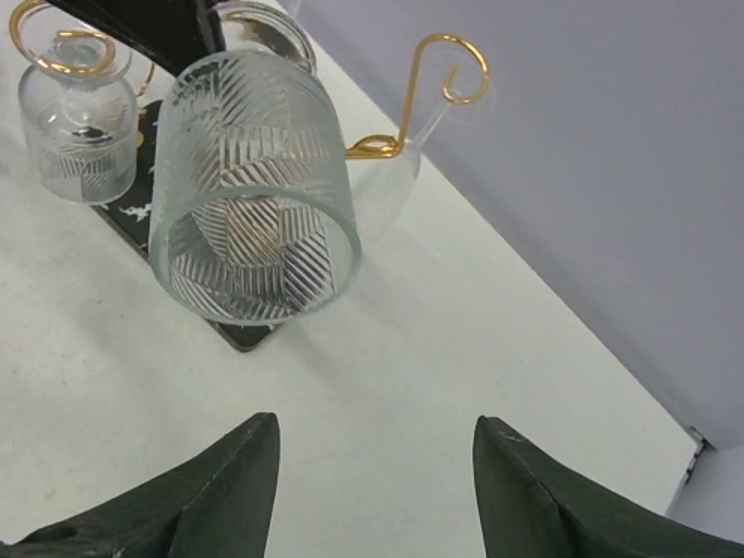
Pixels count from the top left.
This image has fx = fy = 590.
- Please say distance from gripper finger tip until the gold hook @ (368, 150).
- ~25.9 cm.
